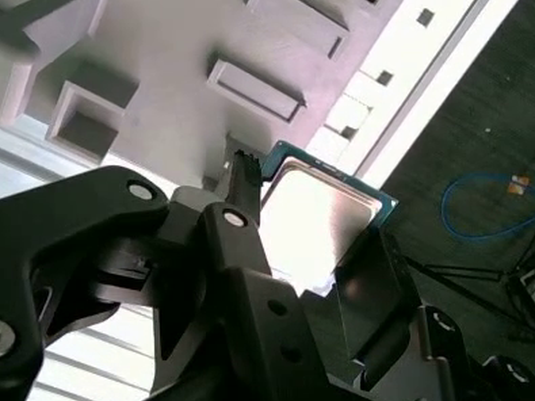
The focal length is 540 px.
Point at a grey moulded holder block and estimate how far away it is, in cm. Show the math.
Pixel: (230, 80)
Endpoints: (211, 70), (294, 116)
Size in pixels = sqrt((294 - 211)^2 + (116 - 70)^2) = 95 px
True size ≈ 5.5 cm
Distance from the camera = focal length * true size / size in pixels = 540 * 5.5 / 95 = 31.3 cm
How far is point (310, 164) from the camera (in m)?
0.14
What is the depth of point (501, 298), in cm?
144.0
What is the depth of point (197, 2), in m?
0.29
